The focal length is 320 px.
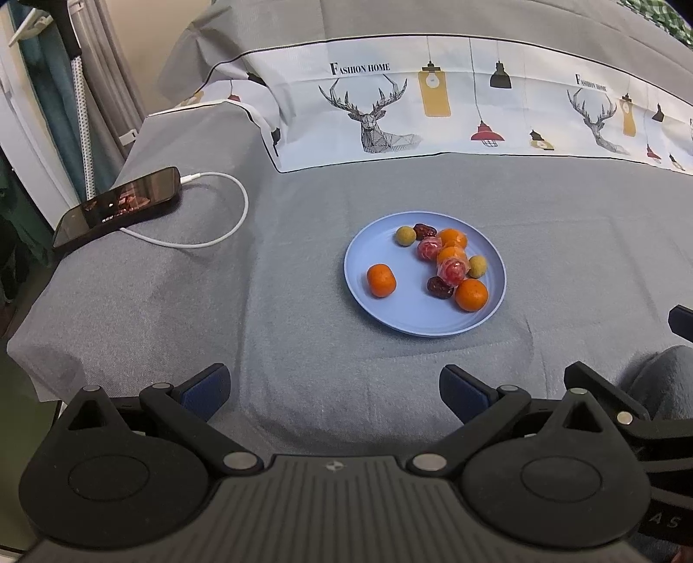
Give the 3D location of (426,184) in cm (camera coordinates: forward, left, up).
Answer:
(50.3, -14.9, 17.4)

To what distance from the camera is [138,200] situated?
273mm

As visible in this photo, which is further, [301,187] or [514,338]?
[301,187]

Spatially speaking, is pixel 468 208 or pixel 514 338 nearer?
pixel 514 338

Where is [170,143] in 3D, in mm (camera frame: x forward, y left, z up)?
(358, 223, 195)

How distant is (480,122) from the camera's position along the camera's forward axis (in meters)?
0.582

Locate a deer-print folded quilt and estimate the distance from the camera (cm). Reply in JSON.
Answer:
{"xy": [433, 108], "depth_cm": 58.7}

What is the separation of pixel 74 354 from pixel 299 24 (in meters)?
0.682

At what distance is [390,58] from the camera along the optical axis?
543mm

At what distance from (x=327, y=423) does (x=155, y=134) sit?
481mm

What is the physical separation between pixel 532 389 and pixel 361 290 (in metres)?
0.225

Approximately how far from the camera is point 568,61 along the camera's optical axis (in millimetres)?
474

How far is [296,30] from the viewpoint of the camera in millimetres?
500

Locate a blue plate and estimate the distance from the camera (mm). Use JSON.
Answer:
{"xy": [381, 320], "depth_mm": 332}

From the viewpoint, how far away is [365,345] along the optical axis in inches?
13.35

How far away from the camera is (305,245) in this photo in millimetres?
445

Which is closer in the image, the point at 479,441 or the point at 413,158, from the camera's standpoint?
the point at 479,441

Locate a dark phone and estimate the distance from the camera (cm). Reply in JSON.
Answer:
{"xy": [117, 208], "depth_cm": 26.8}

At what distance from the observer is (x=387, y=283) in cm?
35.4

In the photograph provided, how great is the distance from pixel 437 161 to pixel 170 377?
1.789 ft
